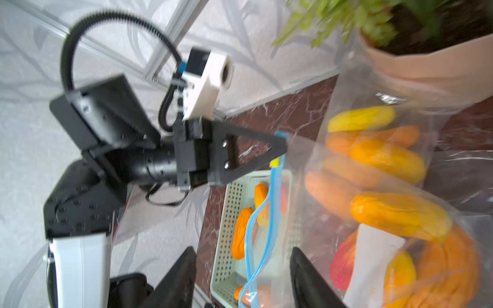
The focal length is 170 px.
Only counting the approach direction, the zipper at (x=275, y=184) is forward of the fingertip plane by 3.5 in.
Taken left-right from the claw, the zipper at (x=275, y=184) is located 1.4 in right.
